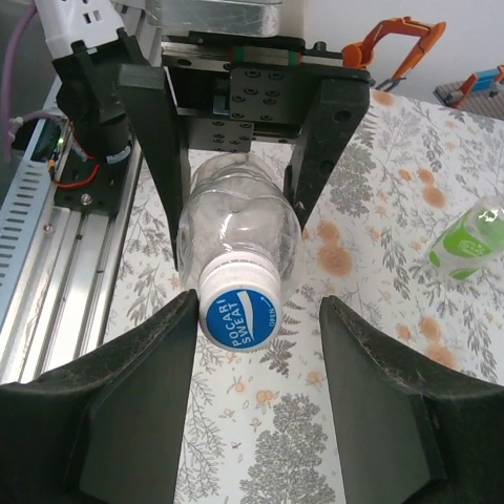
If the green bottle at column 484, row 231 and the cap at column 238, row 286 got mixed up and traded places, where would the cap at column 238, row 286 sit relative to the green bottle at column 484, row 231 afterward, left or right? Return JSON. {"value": "right"}
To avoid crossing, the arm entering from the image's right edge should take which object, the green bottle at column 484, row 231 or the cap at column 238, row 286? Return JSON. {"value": "the green bottle"}
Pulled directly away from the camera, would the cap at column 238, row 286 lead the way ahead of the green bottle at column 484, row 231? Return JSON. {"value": "no"}
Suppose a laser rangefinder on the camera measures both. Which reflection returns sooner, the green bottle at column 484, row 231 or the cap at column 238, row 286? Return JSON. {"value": "the cap"}
